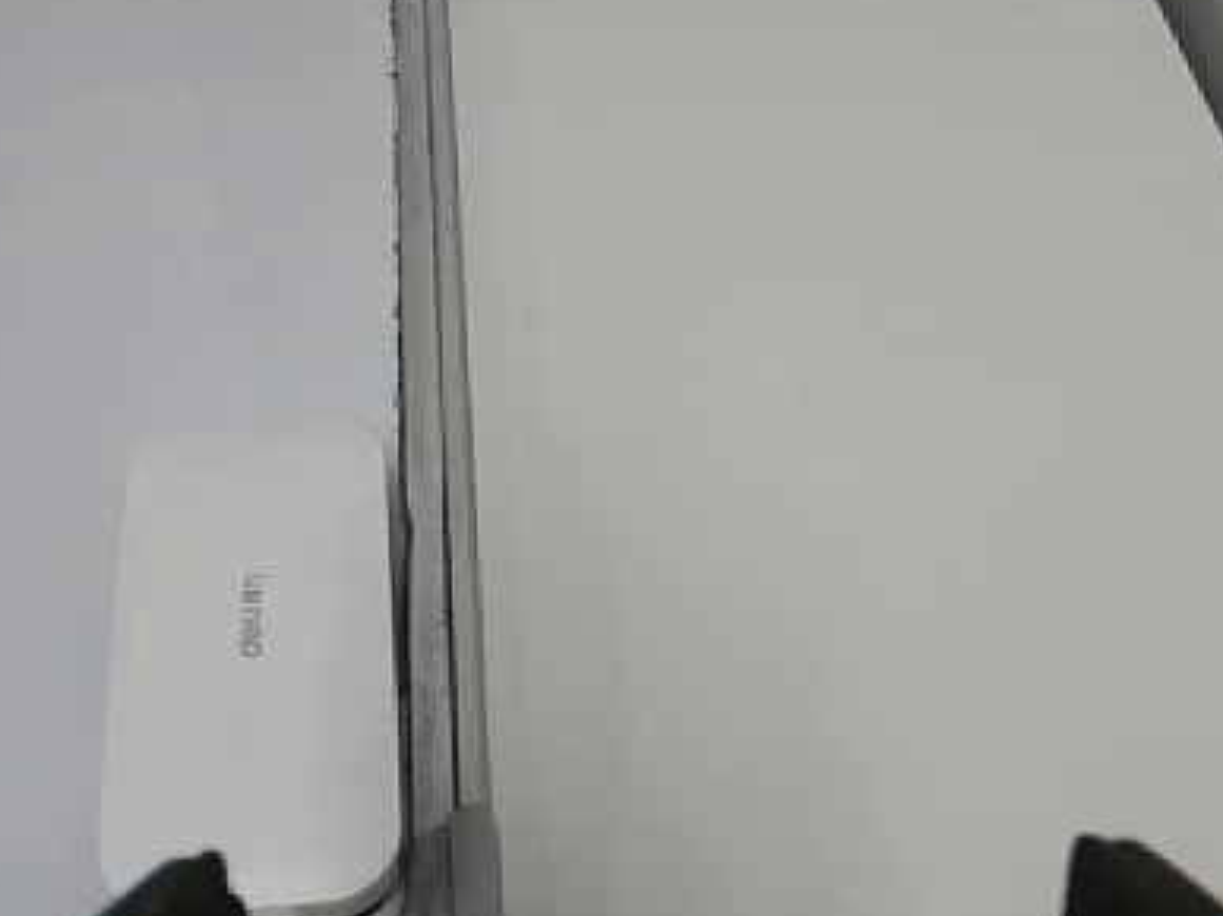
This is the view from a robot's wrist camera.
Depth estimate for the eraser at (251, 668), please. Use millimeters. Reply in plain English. From the lens, the eraser at (251, 668) is about 334 mm away.
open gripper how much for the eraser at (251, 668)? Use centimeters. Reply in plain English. The eraser at (251, 668) is roughly 6.0 cm across.
